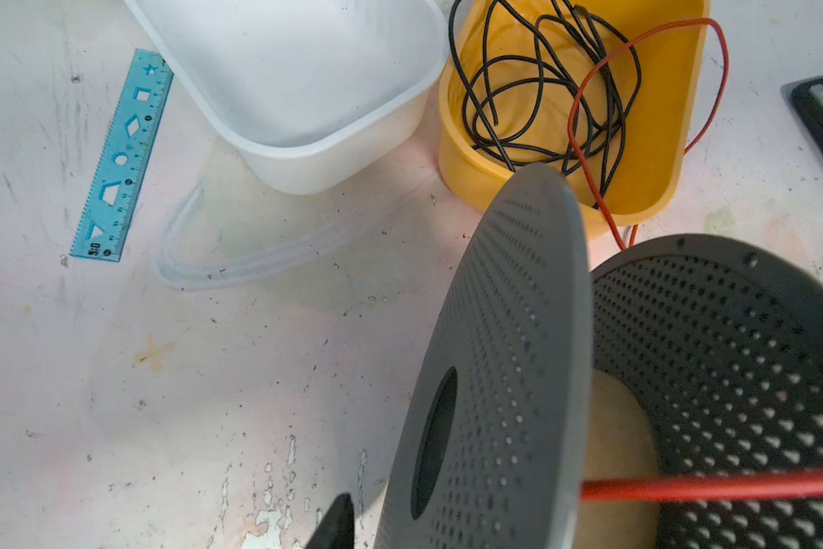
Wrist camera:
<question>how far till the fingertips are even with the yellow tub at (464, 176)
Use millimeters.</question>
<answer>191 millimeters.</answer>
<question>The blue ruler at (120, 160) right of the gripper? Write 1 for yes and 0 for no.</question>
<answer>0</answer>
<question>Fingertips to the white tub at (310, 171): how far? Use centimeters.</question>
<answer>19.4 centimeters.</answer>
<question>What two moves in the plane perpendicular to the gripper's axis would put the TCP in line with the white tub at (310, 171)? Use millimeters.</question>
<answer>Left 65 millimeters and up 56 millimeters.</answer>
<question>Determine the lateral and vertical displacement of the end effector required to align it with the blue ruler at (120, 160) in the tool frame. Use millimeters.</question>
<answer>Left 209 millimeters and up 60 millimeters.</answer>
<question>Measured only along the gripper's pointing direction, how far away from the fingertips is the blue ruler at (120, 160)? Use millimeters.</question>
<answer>210 millimeters.</answer>
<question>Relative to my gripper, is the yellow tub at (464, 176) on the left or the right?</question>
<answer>Right.</answer>
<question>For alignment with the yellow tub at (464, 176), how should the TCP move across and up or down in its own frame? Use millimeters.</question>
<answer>Right 35 millimeters and up 51 millimeters.</answer>
